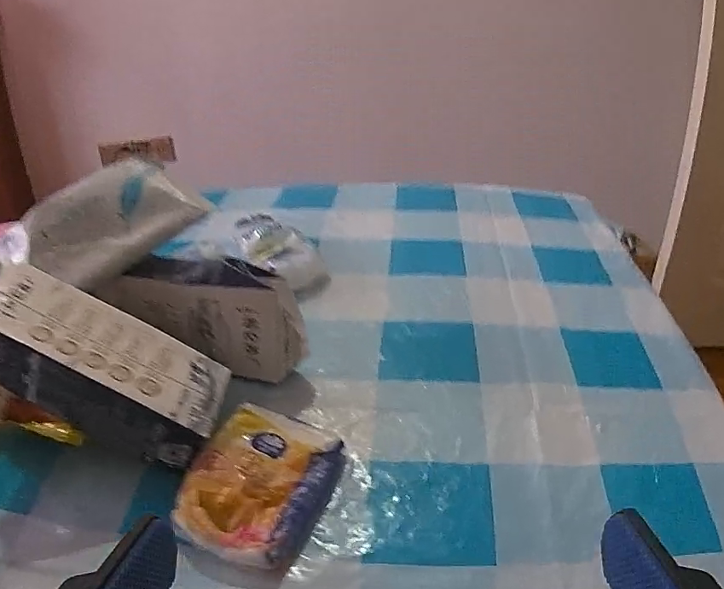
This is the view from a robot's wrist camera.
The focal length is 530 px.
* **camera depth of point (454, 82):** 133.2 cm.
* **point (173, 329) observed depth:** 27.8 cm.
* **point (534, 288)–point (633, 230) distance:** 126.0 cm.
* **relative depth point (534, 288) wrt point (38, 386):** 15.9 cm.
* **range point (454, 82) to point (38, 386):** 134.3 cm.
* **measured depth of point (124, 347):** 23.5 cm.
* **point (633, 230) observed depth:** 140.8 cm.
